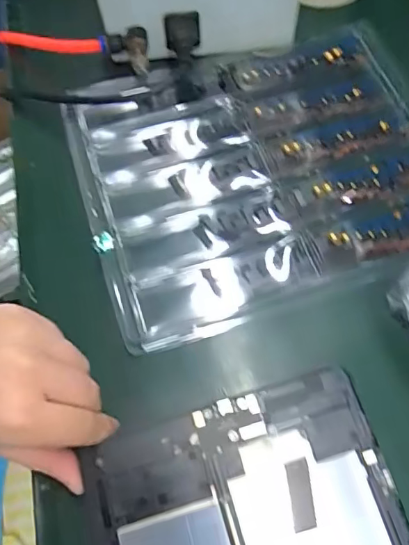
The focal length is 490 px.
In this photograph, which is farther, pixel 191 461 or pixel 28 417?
pixel 191 461

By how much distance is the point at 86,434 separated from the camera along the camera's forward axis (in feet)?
0.834

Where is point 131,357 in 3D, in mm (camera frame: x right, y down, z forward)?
(-47, 55, 318)

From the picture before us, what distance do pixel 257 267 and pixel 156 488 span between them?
15.1 cm

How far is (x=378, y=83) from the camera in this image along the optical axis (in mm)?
397

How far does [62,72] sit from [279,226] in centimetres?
25.4

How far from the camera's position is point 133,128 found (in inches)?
14.95

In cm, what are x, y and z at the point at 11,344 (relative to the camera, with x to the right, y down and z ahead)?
(-9.1, 3.4, 23.6)

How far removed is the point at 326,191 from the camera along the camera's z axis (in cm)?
36.1

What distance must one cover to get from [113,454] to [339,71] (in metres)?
0.341

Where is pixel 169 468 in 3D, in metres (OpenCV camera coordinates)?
(-0.019, 0.105, 0.263)

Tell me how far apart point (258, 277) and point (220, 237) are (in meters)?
0.040

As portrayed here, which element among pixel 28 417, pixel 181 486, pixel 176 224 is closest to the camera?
pixel 28 417

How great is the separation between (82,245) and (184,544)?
0.832 ft

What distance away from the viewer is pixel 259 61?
418 millimetres

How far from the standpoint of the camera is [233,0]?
38.1 centimetres

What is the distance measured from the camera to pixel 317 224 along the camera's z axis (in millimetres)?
345

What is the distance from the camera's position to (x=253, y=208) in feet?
1.166

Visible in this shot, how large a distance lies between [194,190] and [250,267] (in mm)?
74

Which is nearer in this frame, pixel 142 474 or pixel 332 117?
pixel 142 474

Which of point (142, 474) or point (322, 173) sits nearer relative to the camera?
point (142, 474)

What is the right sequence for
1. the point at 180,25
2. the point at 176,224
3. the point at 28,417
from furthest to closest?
1. the point at 180,25
2. the point at 176,224
3. the point at 28,417

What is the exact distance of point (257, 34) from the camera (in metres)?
0.414
